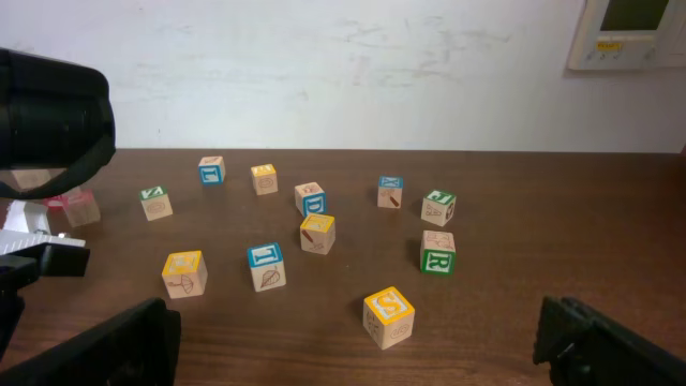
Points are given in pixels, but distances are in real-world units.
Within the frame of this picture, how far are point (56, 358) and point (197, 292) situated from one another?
0.283 m

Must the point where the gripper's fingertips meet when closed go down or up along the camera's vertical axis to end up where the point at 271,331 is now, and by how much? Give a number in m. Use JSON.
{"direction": "down", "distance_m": 0.082}

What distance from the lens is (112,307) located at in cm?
31.4

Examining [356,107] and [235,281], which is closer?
[235,281]

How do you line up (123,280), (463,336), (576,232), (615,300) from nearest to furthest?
(463,336), (615,300), (123,280), (576,232)

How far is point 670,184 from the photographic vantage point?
19.75 inches

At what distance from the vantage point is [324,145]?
620 mm

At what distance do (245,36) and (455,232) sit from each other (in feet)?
1.380

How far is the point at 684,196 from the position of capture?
0.471 metres

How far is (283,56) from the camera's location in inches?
21.50

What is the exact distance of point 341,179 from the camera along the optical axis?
52.3cm

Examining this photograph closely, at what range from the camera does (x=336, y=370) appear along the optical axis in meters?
0.258

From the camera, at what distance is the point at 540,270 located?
349 mm

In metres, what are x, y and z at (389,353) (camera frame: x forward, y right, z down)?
(0.270, 0.039, 0.126)

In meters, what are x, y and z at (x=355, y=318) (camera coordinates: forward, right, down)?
(0.299, 0.013, 0.109)

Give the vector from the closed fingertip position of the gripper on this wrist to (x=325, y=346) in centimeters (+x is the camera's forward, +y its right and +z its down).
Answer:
(18.0, -1.1, 8.8)

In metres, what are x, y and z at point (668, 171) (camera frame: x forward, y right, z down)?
(0.540, 0.514, -0.032)

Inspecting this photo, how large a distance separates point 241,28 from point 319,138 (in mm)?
212

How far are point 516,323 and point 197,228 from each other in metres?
0.349

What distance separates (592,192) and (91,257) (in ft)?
2.093

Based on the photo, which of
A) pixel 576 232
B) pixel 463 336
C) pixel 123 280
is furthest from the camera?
pixel 576 232

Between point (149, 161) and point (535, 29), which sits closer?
point (535, 29)

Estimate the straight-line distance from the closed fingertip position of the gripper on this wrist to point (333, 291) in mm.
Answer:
240

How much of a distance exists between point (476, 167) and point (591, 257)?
0.739 ft

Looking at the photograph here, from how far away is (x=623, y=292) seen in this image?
32.3cm

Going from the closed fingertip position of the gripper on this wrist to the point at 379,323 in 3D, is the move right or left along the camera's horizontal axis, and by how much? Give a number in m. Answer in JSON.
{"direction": "right", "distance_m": 0.030}

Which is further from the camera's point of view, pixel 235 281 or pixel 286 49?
pixel 286 49
